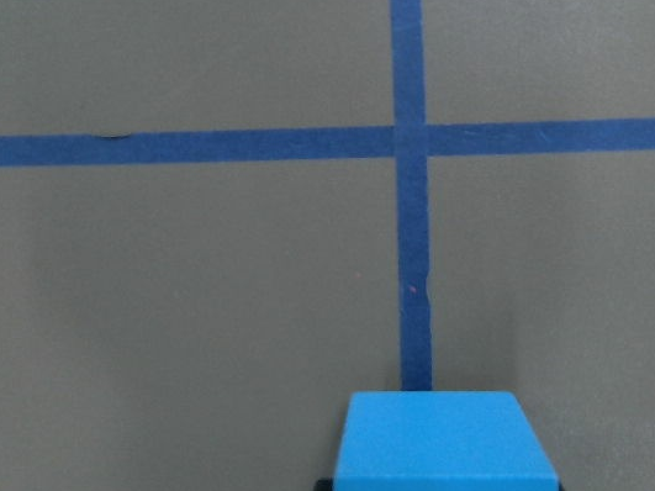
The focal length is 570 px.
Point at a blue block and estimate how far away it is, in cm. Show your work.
Pixel: (413, 443)
Edges: (342, 444), (539, 444)
Apparent span = 539 - 342 = 197 px
Real span ≈ 4.6 cm
Depth = focal length * real span / apparent span = 570 * 4.6 / 197 = 13.3 cm
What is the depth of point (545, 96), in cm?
18.0
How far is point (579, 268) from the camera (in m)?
0.179
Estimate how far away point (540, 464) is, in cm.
12.2
